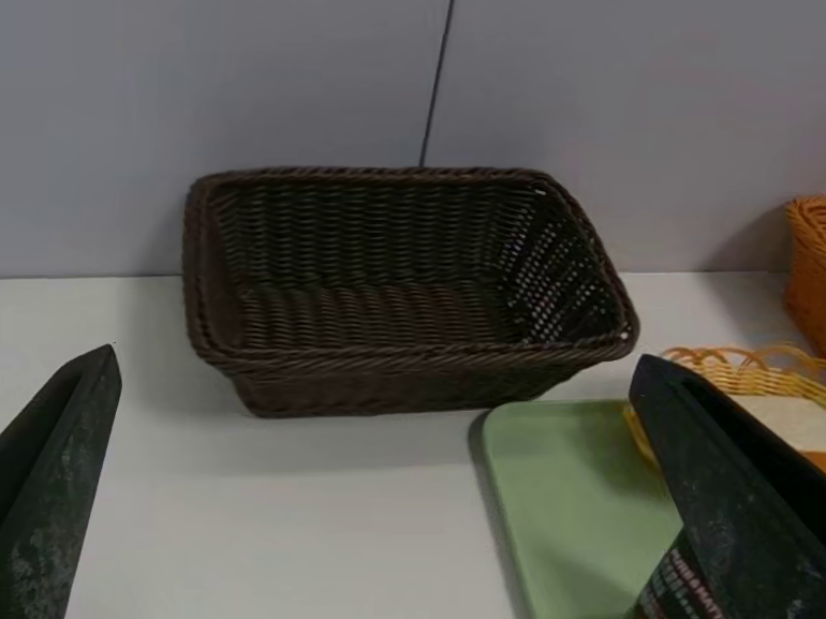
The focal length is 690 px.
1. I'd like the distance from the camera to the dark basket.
594 mm
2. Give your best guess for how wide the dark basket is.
188 mm
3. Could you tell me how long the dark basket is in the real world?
294 mm
